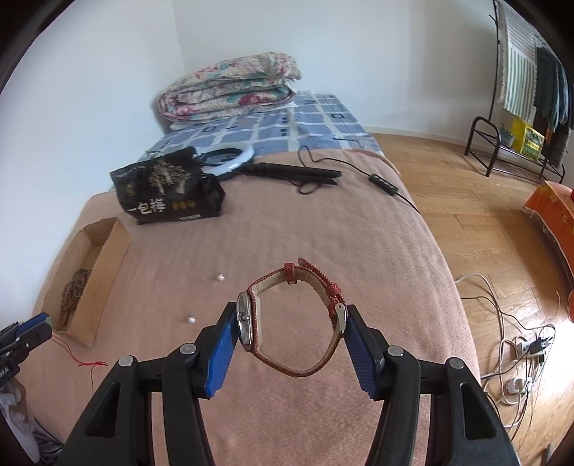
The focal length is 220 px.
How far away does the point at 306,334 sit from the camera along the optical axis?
9.63 inches

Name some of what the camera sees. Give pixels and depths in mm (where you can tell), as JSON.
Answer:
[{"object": "wooden floor", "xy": [466, 222], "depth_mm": 760}, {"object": "pearls", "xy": [191, 318], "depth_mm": 263}, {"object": "red strap", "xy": [296, 321], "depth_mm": 257}, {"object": "box", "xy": [90, 276]}]

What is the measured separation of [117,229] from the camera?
13.29 inches

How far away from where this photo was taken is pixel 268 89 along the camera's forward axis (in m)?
0.881

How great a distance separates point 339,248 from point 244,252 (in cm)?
14.4

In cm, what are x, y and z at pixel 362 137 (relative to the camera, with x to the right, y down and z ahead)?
(24.5, -36.8, 63.2)

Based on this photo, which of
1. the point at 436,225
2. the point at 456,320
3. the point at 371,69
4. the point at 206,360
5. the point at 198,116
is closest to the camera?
the point at 206,360

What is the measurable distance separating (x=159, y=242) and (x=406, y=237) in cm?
44.6

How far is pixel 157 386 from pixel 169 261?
32.1 cm

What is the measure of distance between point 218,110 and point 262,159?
0.698m

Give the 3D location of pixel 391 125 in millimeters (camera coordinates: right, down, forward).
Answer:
(798, -958, 1382)

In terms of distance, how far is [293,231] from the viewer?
357 millimetres

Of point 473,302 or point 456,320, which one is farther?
point 473,302

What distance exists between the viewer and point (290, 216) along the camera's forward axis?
38.3 centimetres

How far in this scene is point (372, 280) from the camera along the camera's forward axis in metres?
0.281

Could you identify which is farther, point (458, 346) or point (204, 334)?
point (458, 346)

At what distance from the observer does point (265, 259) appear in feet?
1.062

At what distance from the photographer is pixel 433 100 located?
1.136 meters
